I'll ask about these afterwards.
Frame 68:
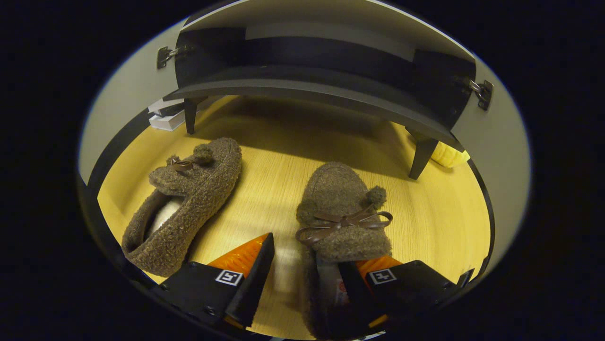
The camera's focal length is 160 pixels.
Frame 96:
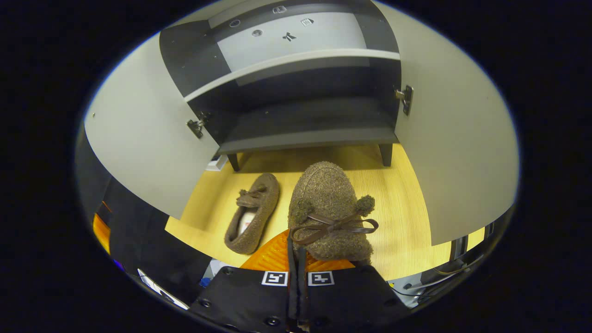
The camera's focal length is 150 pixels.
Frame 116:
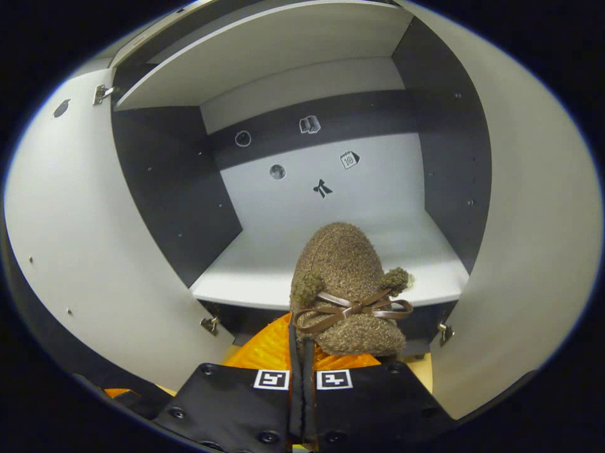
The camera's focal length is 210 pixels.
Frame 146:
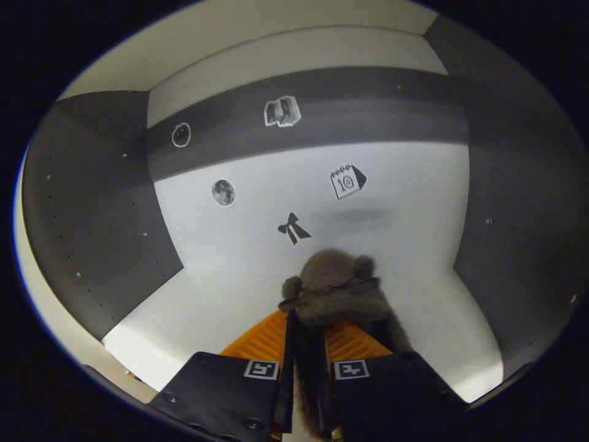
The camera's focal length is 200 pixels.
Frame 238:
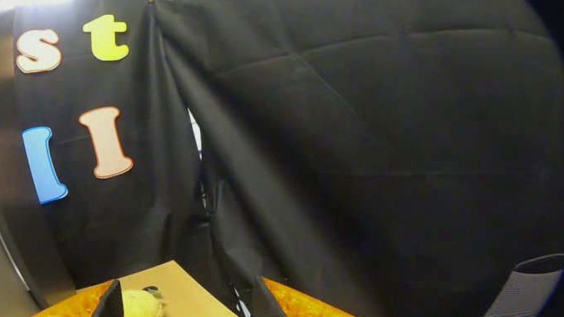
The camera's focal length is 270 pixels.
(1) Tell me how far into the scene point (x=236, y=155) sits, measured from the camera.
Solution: About 89.5 centimeters
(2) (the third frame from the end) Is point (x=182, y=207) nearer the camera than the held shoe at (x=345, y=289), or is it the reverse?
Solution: The held shoe at (x=345, y=289)
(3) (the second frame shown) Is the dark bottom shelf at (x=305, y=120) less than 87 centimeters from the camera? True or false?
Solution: True
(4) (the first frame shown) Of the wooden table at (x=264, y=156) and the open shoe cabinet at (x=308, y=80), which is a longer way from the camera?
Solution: The wooden table
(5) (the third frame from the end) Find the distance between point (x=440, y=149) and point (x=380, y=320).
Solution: About 32.5 centimeters
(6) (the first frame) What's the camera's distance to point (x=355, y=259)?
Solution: About 9.0 centimeters
